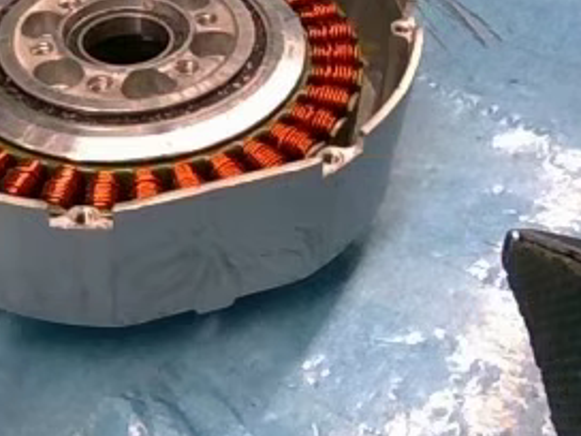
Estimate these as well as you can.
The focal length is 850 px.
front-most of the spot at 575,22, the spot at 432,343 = the spot at 432,343
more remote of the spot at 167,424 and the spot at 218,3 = the spot at 218,3
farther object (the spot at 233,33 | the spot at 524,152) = the spot at 524,152
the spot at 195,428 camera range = 12.1 cm
